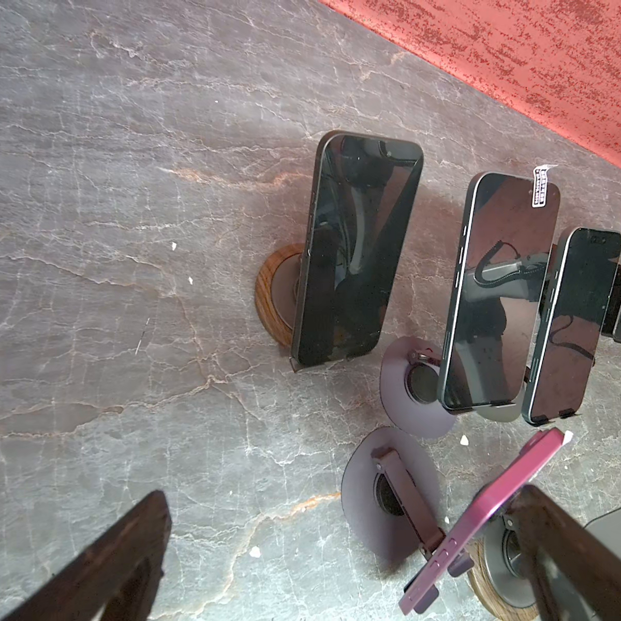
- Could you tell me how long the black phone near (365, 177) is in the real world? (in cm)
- 14.4 cm
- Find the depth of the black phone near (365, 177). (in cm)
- 20.4 cm
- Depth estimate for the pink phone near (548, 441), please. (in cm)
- 16.4 cm
